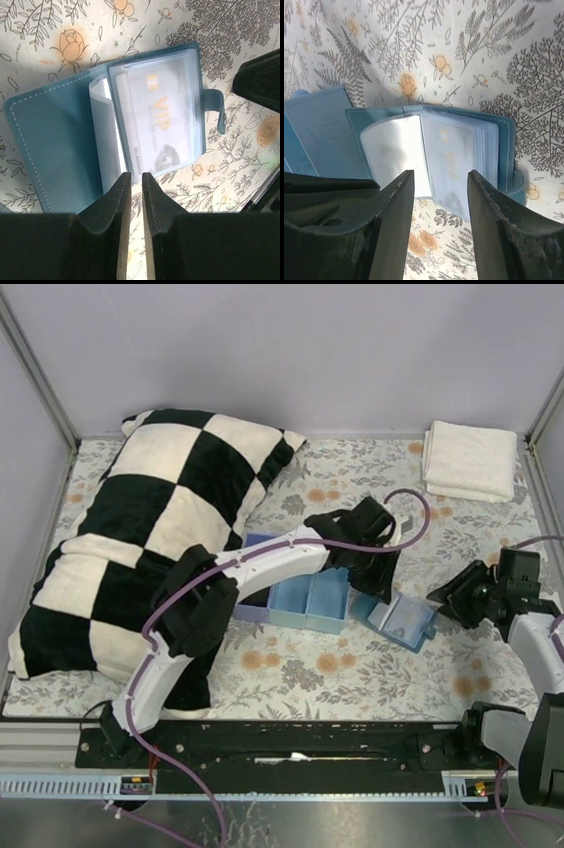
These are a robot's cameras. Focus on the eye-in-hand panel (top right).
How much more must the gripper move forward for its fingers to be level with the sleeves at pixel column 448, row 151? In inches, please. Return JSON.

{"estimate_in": 1.8}

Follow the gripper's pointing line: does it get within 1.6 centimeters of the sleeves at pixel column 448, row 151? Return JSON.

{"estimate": false}

